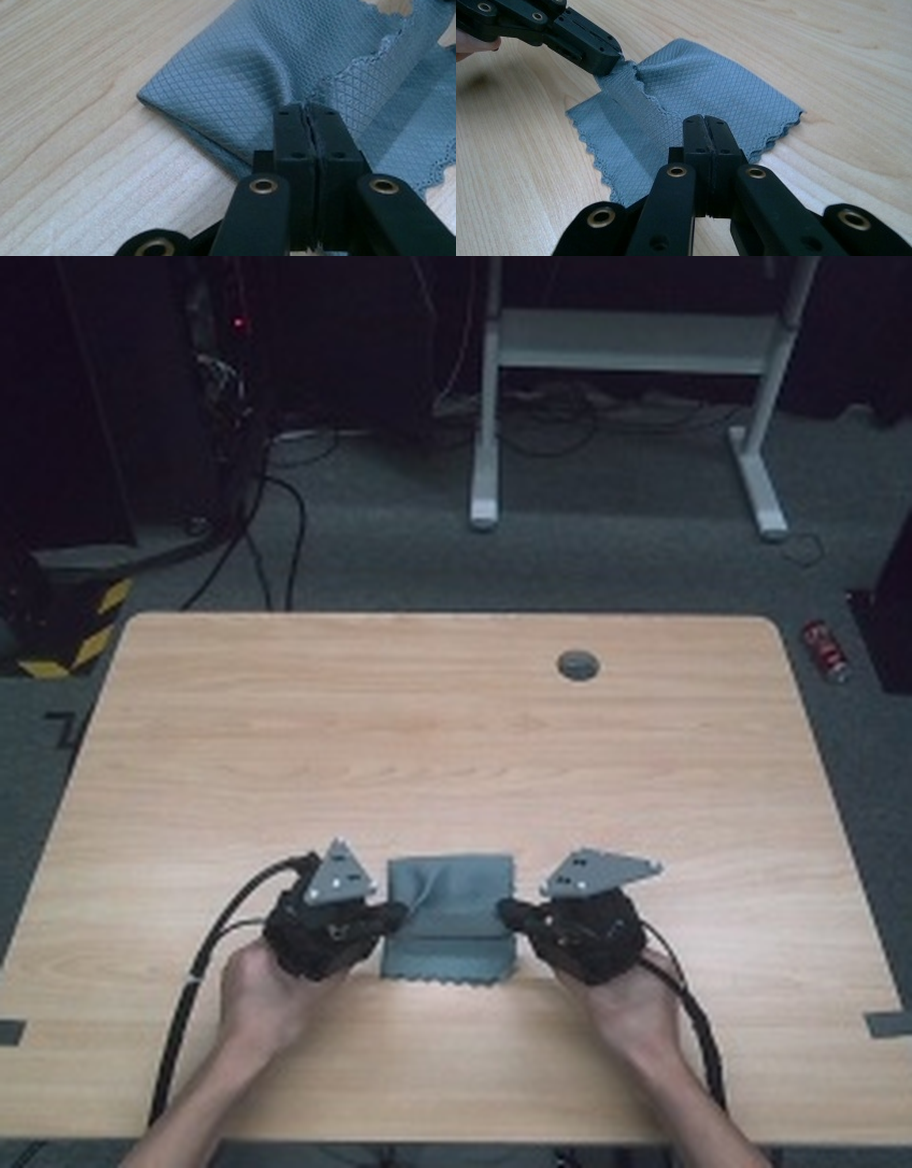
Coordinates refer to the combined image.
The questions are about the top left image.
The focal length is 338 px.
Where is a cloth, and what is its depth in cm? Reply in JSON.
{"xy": [267, 67], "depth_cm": 13.8}
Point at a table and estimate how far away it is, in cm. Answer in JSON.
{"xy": [58, 83], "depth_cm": 15.5}
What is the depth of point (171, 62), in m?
0.138
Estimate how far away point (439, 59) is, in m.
0.167
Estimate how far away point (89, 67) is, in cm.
16.0
